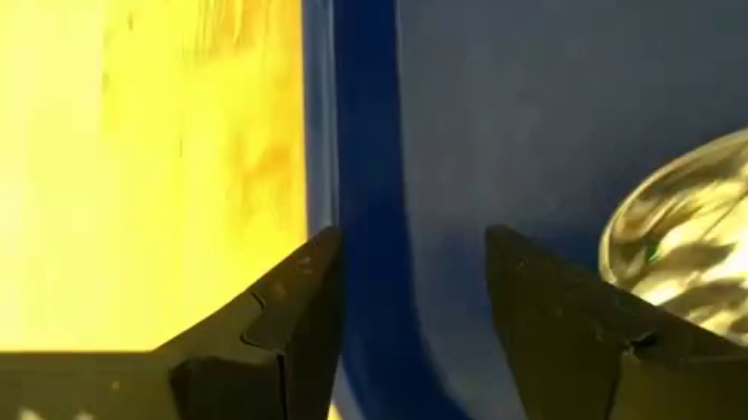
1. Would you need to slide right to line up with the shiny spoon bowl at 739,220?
yes
